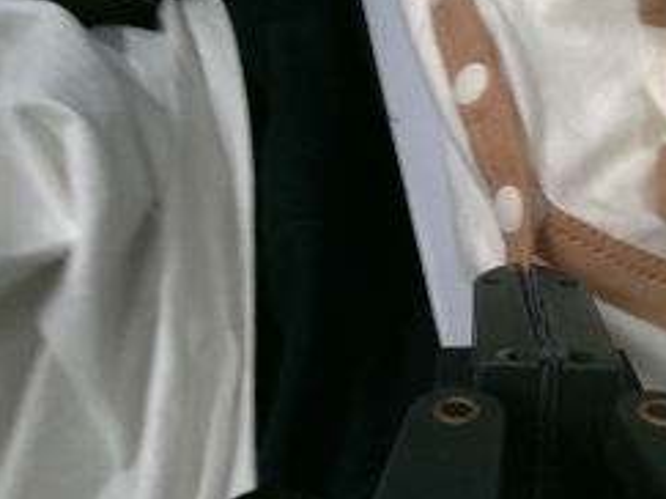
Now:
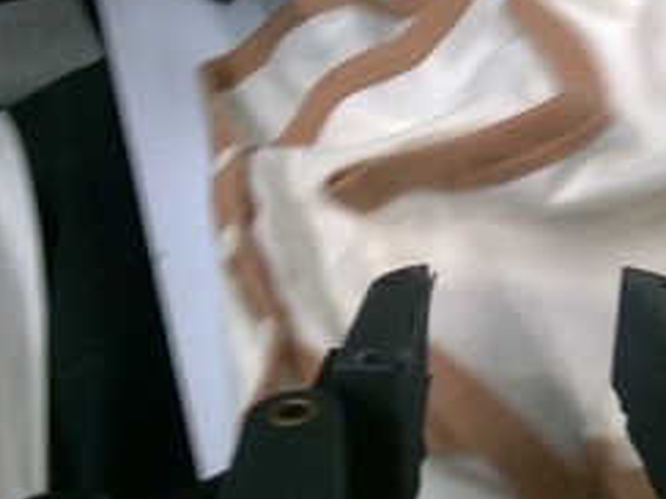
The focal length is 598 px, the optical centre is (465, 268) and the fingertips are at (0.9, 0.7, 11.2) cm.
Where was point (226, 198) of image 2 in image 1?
[460, 31]
